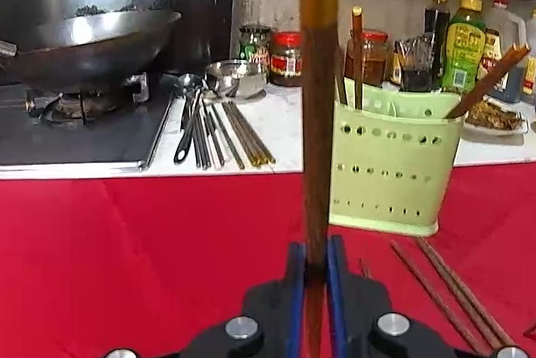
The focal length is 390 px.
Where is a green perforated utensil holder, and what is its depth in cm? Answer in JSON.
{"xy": [396, 149], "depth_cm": 35.8}
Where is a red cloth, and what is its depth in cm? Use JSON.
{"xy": [18, 281], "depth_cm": 26.8}
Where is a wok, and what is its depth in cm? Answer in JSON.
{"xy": [91, 53], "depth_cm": 46.0}
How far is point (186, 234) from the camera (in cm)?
36.5
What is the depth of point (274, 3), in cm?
80.1
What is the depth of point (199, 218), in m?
0.391
